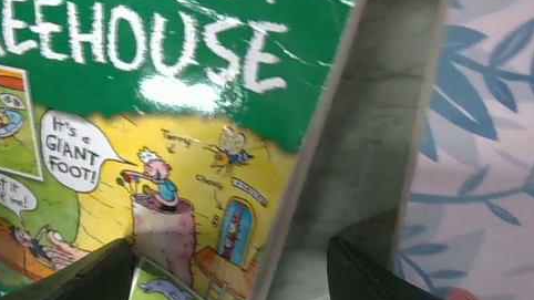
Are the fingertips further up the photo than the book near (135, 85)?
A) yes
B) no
B
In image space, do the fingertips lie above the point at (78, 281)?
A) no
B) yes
B
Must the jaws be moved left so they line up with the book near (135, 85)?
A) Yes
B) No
A
